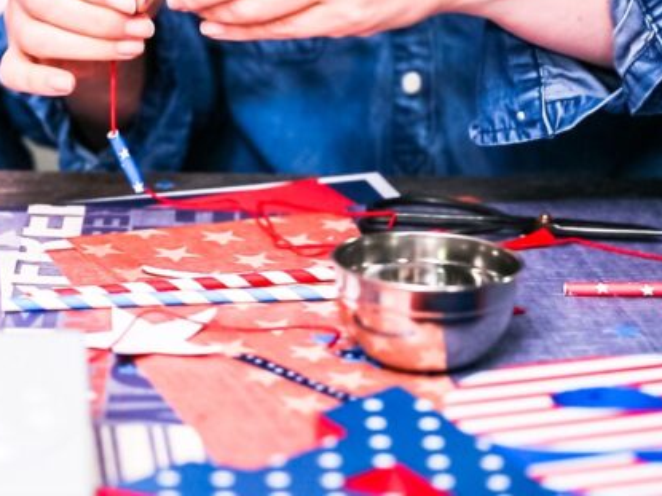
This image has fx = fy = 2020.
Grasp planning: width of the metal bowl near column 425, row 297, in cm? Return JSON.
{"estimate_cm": 9.1}
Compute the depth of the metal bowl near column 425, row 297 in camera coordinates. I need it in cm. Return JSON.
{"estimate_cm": 104.2}
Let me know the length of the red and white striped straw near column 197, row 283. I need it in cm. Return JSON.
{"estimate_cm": 18.2}
